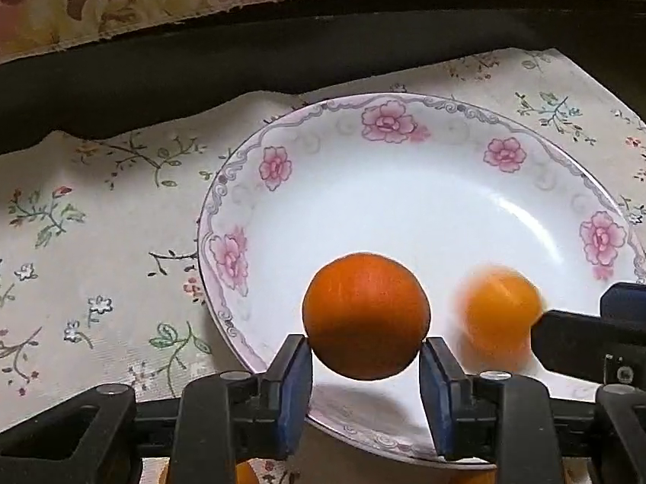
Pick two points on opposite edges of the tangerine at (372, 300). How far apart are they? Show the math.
Actual size ≈ 3.4 cm
Endpoints: (336, 372), (393, 260)
Size in pixels = sqrt((393 - 336)^2 + (372 - 260)^2) = 126 px
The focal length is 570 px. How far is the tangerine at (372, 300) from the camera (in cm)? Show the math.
Distance = focal length * actual size / size in pixels = 570 * 3.4 / 126 = 15.4 cm
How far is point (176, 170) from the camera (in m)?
0.262
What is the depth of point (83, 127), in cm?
26.6
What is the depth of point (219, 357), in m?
0.196
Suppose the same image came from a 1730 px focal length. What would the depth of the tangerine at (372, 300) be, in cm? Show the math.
Distance = focal length * actual size / size in pixels = 1730 * 3.4 / 126 = 46.7 cm
